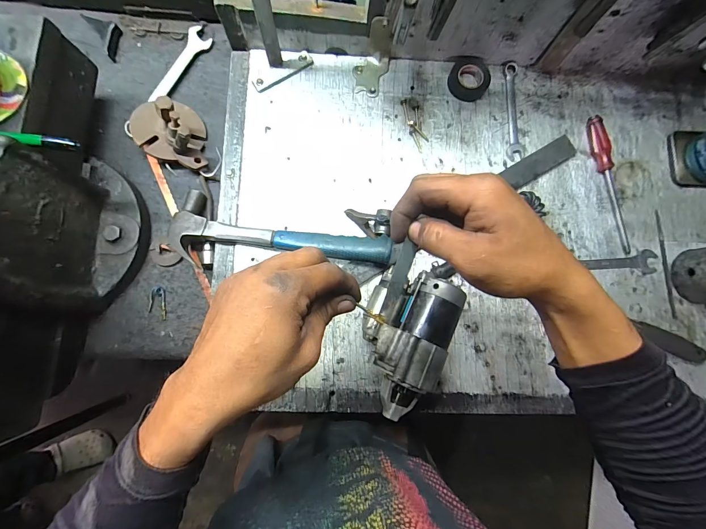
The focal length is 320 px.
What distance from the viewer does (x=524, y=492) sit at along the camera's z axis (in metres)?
1.340

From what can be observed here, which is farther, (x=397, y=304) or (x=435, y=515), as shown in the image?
(x=397, y=304)

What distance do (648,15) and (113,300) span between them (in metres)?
0.901

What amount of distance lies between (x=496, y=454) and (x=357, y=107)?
1.494m

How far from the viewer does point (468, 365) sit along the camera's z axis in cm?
49.3

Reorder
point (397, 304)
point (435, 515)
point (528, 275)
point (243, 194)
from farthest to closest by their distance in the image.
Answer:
point (243, 194) → point (397, 304) → point (435, 515) → point (528, 275)

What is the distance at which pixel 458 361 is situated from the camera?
49.1cm

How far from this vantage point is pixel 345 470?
352 millimetres

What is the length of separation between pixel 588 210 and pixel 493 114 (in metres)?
0.229

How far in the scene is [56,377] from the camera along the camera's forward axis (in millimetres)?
435

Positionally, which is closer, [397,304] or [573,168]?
[397,304]

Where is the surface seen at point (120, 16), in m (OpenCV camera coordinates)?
(-0.404, -0.432, 0.556)

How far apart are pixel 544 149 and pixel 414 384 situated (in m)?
0.447

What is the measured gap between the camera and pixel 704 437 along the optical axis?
21.1cm

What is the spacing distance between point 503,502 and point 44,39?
1.881 meters

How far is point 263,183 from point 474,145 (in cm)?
36.1

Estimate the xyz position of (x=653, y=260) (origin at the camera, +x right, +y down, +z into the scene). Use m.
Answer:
(0.500, -0.006, 0.531)

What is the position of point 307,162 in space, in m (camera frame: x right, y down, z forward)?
(-0.075, -0.166, 0.522)

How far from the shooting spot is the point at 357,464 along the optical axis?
1.166 feet

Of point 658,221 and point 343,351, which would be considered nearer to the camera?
point 343,351

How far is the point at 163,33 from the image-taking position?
570 mm

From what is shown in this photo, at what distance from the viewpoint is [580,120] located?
562 millimetres

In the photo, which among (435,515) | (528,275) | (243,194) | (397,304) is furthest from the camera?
(243,194)
